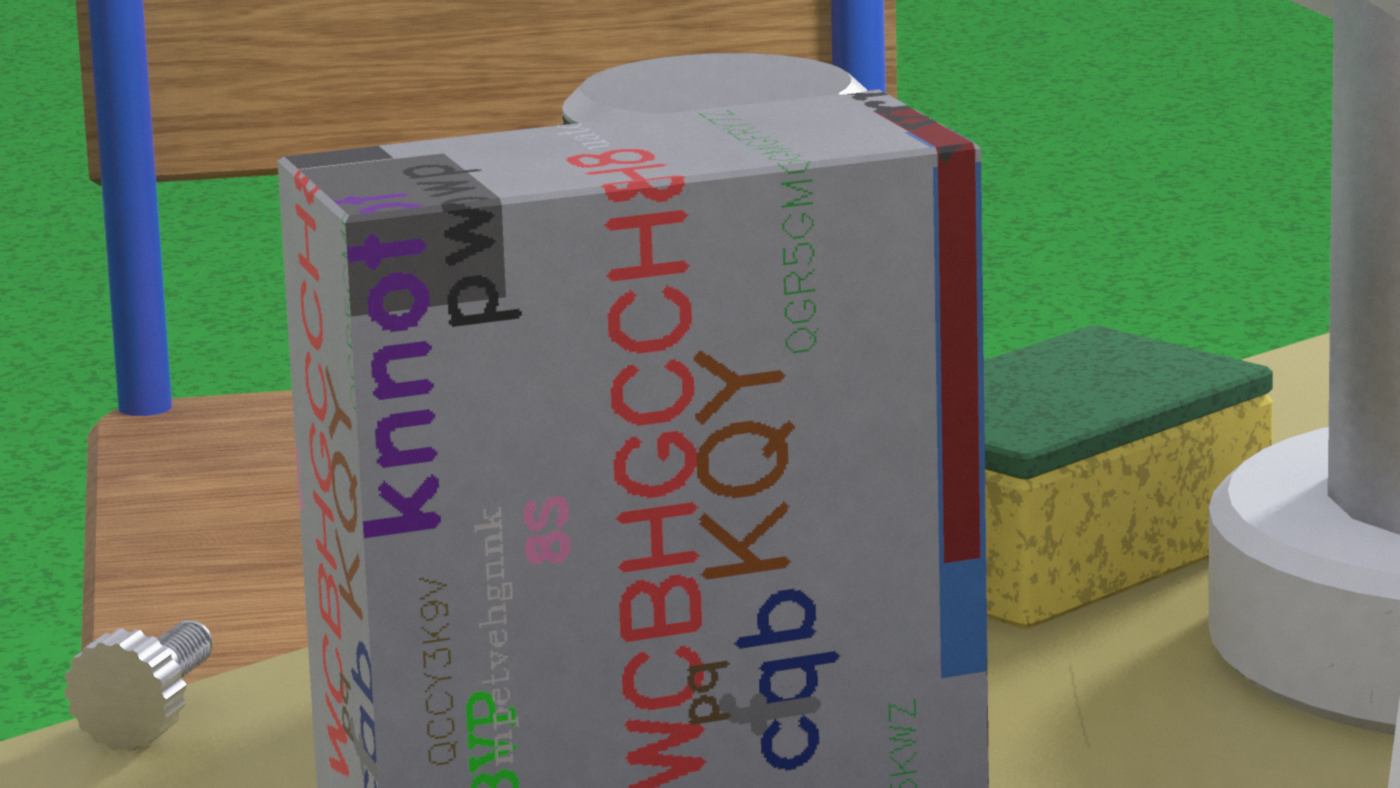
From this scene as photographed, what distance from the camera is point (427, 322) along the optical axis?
0.58 m

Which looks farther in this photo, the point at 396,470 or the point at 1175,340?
the point at 1175,340

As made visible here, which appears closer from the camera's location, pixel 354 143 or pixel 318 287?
pixel 318 287

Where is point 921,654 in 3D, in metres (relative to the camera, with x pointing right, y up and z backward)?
(0.033, -0.038, -0.625)

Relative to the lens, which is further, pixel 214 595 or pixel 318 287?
pixel 214 595

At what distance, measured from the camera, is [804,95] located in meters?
0.90

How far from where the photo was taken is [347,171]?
60.1 centimetres

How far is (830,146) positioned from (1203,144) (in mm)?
4005

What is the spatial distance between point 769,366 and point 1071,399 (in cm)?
35.9

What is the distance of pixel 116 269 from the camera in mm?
2185

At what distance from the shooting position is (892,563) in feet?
2.03

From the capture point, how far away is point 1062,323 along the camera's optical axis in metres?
3.94

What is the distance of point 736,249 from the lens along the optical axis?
59.8 centimetres

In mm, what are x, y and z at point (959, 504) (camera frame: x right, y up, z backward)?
(38, -16, -620)

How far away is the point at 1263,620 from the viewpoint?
0.88m

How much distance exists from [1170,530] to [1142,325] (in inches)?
117.46

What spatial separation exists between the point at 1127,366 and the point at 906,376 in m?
0.37
